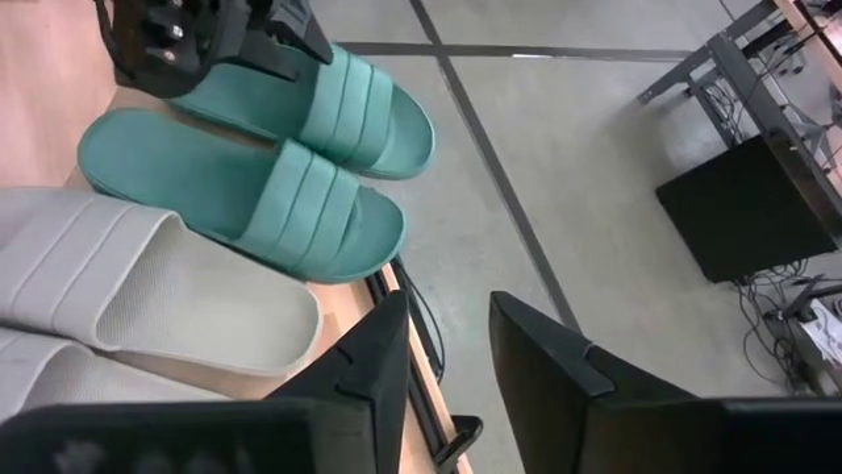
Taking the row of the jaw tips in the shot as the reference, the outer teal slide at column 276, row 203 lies above it.
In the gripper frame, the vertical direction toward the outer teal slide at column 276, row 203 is down.
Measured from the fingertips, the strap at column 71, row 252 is 28 cm away.
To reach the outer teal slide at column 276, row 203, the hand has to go left.
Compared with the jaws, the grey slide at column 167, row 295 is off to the left.
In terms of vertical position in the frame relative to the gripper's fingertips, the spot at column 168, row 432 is further down.
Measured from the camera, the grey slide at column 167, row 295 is 31 cm away.
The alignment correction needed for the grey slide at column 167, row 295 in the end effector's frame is 19 cm to the left and 9 cm down.
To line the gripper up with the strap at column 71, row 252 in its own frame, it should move 23 cm to the left and 5 cm down.
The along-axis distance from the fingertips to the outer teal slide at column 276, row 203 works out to 22 cm.
